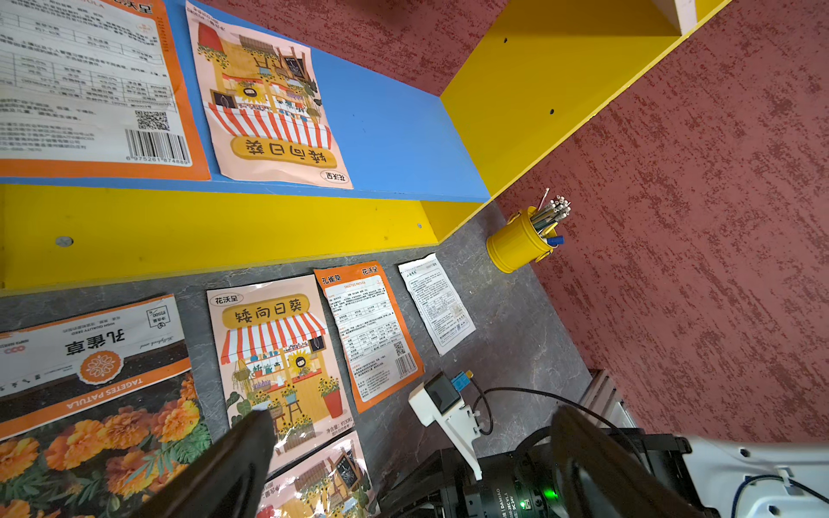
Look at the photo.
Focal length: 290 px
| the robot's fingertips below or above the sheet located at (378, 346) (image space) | below |
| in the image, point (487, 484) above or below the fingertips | below |
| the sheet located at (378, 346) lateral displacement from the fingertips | 43 mm left |
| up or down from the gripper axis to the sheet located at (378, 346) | down |
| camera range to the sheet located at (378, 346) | 383 mm |
